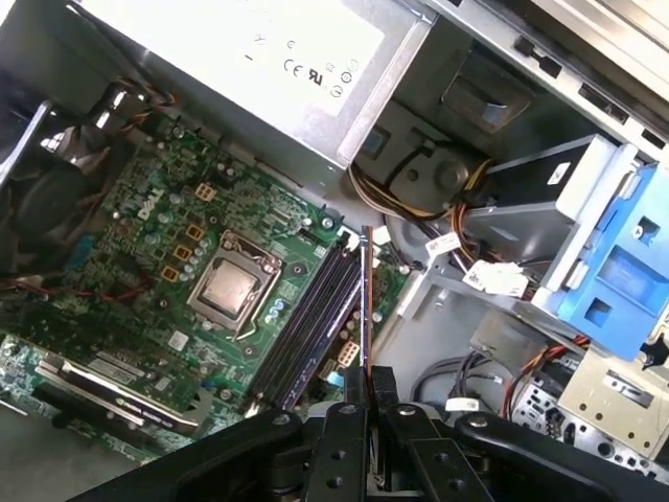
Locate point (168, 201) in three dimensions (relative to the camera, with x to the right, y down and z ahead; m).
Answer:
(-0.127, -0.041, 0.315)

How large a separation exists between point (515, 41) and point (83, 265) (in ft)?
1.04

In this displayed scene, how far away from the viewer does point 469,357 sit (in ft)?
1.11

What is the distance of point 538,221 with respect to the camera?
0.22m

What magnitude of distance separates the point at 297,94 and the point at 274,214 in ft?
0.50

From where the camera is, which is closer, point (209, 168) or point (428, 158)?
point (209, 168)

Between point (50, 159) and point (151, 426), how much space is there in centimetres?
21.8

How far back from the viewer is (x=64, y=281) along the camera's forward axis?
0.31 meters

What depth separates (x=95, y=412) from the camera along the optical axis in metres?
0.31

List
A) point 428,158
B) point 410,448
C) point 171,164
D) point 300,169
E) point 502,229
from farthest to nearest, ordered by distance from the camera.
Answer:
point 428,158, point 171,164, point 502,229, point 300,169, point 410,448

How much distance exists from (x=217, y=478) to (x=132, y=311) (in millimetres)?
264

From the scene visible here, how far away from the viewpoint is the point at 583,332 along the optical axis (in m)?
0.19

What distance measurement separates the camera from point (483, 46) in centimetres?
18.3

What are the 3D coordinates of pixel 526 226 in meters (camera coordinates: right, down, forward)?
(0.112, -0.017, 0.241)

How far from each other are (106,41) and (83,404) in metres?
0.26

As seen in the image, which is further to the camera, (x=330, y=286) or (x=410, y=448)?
(x=330, y=286)

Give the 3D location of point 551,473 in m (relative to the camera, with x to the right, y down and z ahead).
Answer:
(0.047, 0.047, 0.088)

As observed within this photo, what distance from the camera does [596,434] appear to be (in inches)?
11.09

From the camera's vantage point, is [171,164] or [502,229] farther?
[171,164]

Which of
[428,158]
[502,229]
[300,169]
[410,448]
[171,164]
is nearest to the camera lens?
[410,448]

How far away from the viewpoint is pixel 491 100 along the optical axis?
192 mm

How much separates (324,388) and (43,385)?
0.21 m

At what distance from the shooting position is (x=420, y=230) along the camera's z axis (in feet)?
1.15
